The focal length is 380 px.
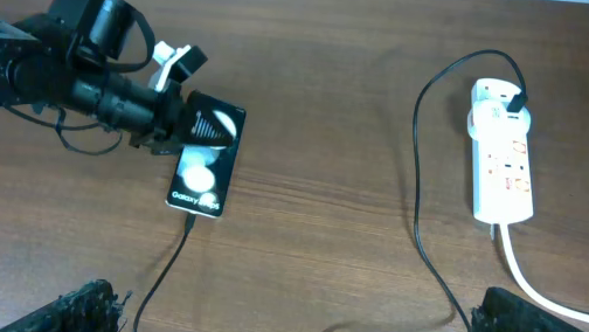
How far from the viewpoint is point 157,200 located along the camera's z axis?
1.647 ft

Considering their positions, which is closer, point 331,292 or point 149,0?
point 331,292

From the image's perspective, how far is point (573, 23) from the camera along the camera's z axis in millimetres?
609

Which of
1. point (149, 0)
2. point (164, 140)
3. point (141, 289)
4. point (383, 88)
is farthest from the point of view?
point (149, 0)

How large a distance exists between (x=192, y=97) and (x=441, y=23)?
42.9 centimetres

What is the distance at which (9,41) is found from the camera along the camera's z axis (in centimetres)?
28.8

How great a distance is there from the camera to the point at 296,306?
0.440 metres

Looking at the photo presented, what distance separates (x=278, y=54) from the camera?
600 mm

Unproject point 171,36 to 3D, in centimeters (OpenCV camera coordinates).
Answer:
(-20.3, -21.2, 62.4)

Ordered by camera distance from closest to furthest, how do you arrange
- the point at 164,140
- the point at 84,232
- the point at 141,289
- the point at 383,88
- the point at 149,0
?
the point at 164,140 < the point at 141,289 < the point at 84,232 < the point at 383,88 < the point at 149,0

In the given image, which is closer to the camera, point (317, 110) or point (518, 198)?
point (518, 198)

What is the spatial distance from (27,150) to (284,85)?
1.246ft

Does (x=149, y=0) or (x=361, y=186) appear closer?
(x=361, y=186)

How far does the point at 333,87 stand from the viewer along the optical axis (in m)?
0.569

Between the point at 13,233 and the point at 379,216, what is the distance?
18.50 inches

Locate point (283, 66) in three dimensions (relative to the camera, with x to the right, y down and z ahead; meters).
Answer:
(-0.017, -0.155, 0.590)

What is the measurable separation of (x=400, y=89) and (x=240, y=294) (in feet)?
1.197

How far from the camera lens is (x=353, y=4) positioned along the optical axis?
0.642 metres

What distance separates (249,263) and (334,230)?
0.368 ft

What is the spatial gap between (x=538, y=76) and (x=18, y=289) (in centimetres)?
76.8

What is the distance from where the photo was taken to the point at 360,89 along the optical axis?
1.854 ft

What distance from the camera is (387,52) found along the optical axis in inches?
23.41

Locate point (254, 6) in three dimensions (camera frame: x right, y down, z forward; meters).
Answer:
(-0.069, -0.273, 0.647)
